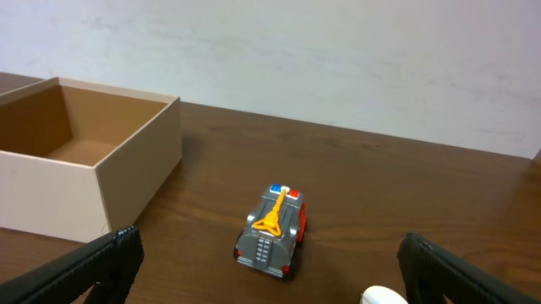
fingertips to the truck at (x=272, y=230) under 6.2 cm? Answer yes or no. No.
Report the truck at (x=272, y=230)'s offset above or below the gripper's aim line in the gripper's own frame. 8.9 cm down.
